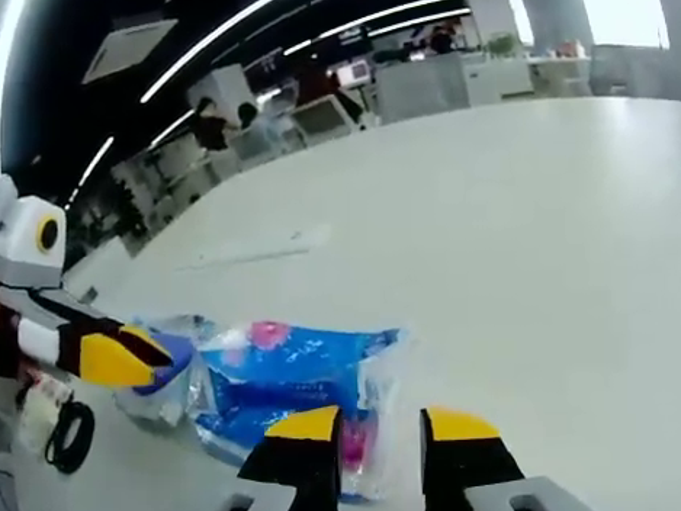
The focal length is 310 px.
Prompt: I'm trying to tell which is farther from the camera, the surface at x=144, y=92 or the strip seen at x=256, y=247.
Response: The surface at x=144, y=92.

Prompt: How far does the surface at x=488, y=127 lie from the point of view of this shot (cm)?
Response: 49.4 cm.

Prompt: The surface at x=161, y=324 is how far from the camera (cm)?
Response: 31.1 cm.

